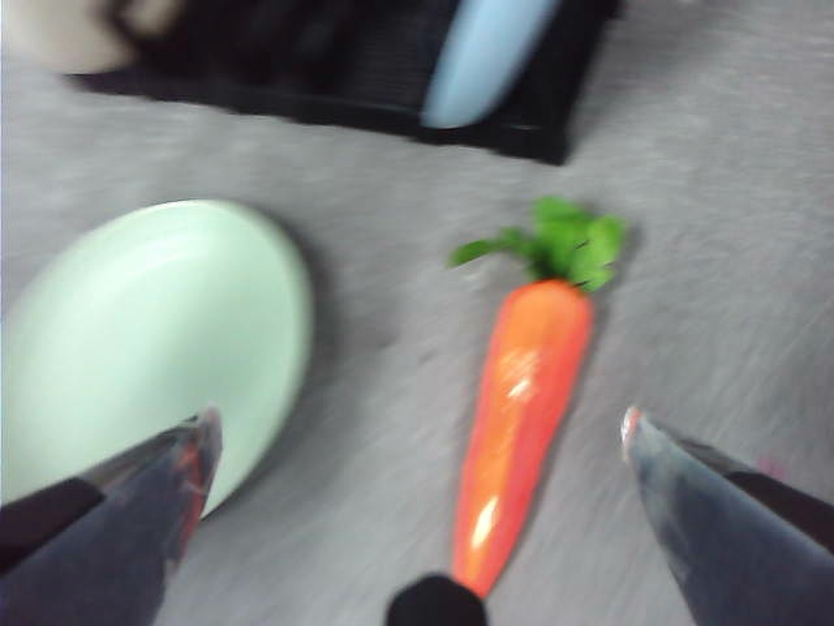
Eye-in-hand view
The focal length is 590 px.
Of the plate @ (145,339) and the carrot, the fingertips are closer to the carrot.
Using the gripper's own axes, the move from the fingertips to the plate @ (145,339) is 16.8 cm to the left, 7.1 cm down and 20.8 cm forward.
